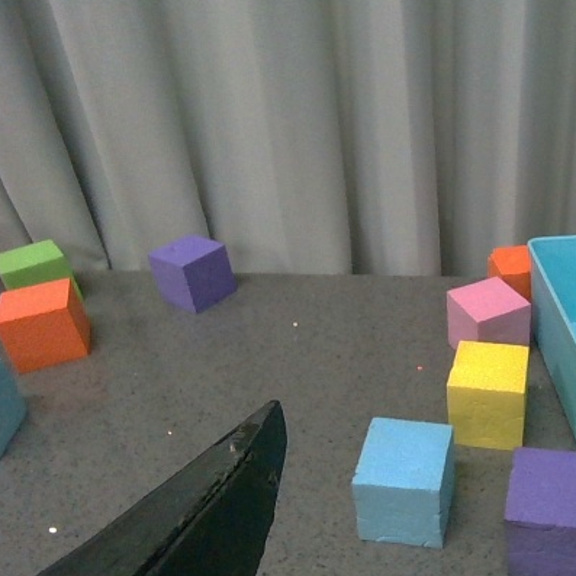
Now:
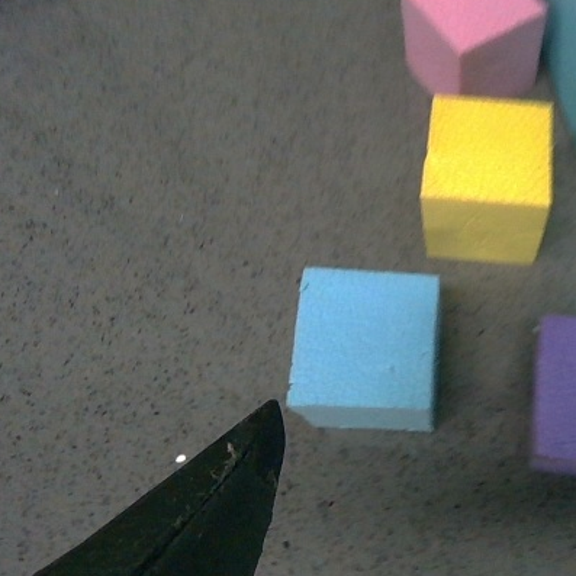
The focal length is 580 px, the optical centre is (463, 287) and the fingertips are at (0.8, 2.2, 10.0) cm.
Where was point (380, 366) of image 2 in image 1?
[412, 467]
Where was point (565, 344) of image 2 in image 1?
[527, 462]
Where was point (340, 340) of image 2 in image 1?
[389, 453]
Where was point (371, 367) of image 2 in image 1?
[405, 467]
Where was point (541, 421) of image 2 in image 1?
[509, 500]
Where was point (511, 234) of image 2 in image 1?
[503, 420]
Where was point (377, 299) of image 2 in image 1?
[414, 434]
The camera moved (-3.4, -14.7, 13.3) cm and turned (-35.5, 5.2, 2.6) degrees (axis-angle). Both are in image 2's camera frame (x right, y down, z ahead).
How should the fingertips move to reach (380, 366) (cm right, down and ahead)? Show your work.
In image 1: (412, 467)
Lens distortion: small
Without the rotation = (412, 467) rotated by (35.5, -5.2, -2.6) degrees = (356, 99)
Disparity in y = 99 - 366 = -267 px
Pixels from centre = 99 - 287 = -188 px
Depth = (focal length · move down - pixels from centre · move ahead) / disparity = (580 · (-14.7) - (-188) · 13.3) / (-267) = (-8526 - (-2500.4)) / (-267) = -6025.6 / (-267) = 22.6 cm
Right of the camera = (x - centre x) · depth / focal length = (380 - 463) · 22.6 / 580 = -3.2 cm
Down from the camera = (y - centre y) · depth / focal length = (366 - 287) · 22.6 / 580 = 3.1 cm
From the fingertips = (right, down, depth) - fingertips = (-3.2, 3.1, 22.6) - (0.8, 2.2, 10.0) = (-4.0, 0.9, 12.6) cm
Between the fingers? no
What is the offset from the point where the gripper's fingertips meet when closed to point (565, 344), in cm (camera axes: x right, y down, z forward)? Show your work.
In image 1: (527, 462)
Lens distortion: small
Without the rotation = (527, 462) rotated by (35.5, -5.2, -2.6) degrees = (472, 89)
Disparity in y = 89 - 344 = -255 px
Pixels from centre = 89 - 287 = -198 px
Depth = (focal length · move down - pixels from centre · move ahead) / disparity = (580 · (-14.7) - (-198) · 13.3) / (-255) = (-8526 - (-2633.4)) / (-255) = -5892.6 / (-255) = 23.1 cm
Right of the camera = (x - centre x) · depth / focal length = (565 - 463) · 23.1 / 580 = 4.1 cm
Down from the camera = (y - centre y) · depth / focal length = (344 - 287) · 23.1 / 580 = 2.3 cm
From the fingertips = (right, down, depth) - fingertips = (4.1, 2.3, 23.1) - (0.8, 2.2, 10.0) = (3.3, 0.1, 13.1) cm
Between the fingers? no
